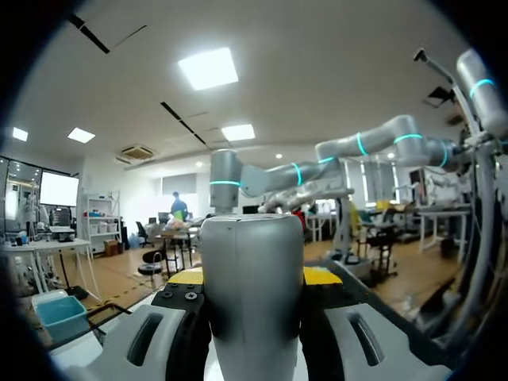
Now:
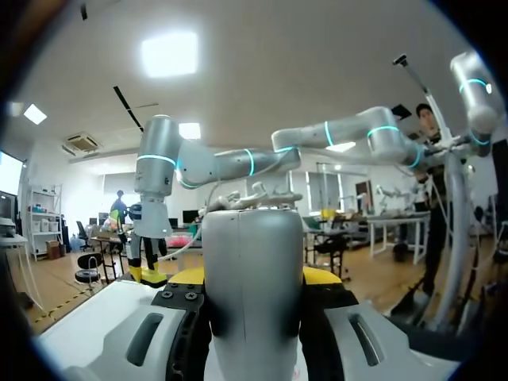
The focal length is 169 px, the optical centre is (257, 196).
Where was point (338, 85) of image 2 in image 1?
[376, 75]
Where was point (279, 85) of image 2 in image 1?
[320, 81]
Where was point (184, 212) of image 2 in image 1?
[244, 207]
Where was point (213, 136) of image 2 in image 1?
[265, 135]
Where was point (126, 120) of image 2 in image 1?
[179, 129]
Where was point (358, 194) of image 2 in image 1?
[412, 183]
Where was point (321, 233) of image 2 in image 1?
[373, 226]
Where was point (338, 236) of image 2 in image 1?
[389, 229]
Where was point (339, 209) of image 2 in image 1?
[394, 199]
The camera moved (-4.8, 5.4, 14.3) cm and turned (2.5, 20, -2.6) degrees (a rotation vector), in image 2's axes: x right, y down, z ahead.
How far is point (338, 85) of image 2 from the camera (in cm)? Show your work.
Match in image 1: (376, 75)
Lens distortion: too large to triangulate
Depth by eye: about 178.9 cm
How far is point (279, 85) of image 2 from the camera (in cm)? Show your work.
Match in image 1: (320, 81)
Lens distortion: too large to triangulate
Depth by eye: about 191.3 cm
